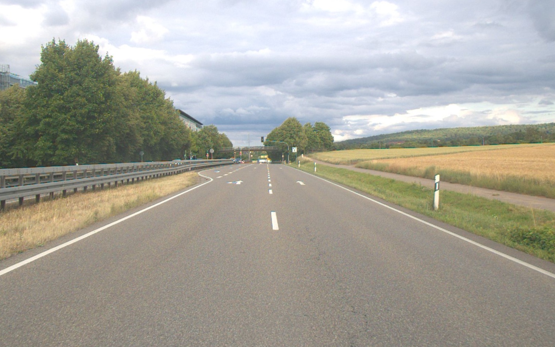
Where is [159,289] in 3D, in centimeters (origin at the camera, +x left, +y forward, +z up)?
(134, 675, -126)

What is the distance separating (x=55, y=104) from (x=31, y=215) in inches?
1731

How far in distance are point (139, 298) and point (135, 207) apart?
1104cm

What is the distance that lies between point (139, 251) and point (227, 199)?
36.7 feet

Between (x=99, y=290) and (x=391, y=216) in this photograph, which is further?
(x=391, y=216)

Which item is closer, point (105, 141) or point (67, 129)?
point (67, 129)

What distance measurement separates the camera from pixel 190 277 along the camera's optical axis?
7.48 metres

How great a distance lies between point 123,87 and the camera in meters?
73.6

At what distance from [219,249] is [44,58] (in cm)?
5516

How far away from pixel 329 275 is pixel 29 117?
2200 inches

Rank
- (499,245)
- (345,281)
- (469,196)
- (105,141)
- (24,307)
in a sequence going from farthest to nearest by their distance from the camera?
(105,141) → (469,196) → (499,245) → (345,281) → (24,307)

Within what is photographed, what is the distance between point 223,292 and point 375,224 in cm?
732

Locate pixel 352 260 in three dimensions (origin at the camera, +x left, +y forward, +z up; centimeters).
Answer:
(-110, 888, -122)

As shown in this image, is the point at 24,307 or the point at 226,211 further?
the point at 226,211

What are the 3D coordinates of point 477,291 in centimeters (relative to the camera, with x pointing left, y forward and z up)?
(-228, 692, -128)

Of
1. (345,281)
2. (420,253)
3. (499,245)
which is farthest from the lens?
(499,245)

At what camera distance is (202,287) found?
690cm

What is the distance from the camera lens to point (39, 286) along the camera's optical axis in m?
6.88

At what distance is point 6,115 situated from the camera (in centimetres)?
6682

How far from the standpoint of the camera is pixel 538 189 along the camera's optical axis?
2995 cm

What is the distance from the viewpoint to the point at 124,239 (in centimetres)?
1065

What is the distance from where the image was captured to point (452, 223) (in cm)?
1407

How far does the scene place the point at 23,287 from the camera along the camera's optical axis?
6743mm
